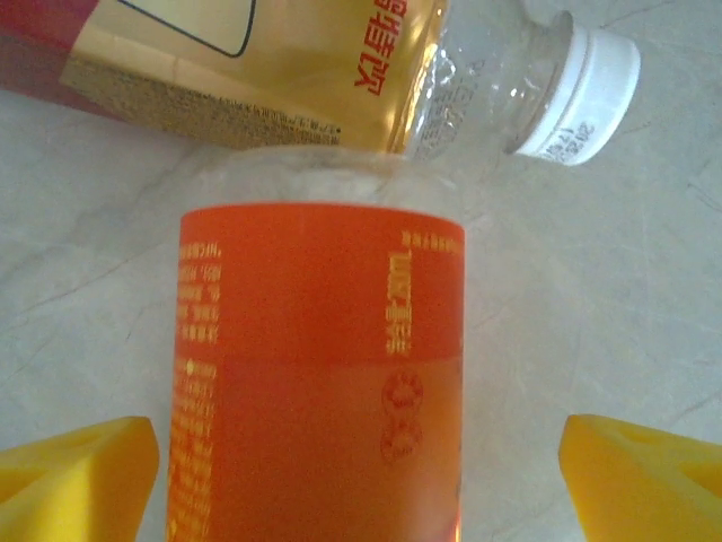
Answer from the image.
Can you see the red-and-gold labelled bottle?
Yes.
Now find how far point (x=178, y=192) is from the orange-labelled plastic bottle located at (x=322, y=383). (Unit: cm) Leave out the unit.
8.8
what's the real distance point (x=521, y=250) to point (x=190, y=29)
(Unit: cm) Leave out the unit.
10.4
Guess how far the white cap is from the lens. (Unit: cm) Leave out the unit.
9.3
